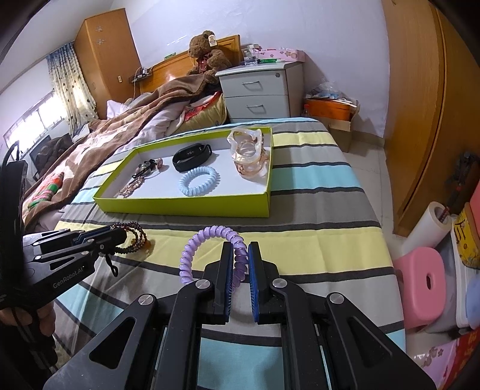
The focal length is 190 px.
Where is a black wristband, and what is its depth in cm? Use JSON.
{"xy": [199, 157], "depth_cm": 27.2}
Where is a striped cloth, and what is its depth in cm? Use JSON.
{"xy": [322, 236], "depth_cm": 15.7}
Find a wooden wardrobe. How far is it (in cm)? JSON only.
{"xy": [107, 75], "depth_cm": 132.9}
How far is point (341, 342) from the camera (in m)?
0.041
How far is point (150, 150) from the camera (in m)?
0.333
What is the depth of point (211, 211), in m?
0.194
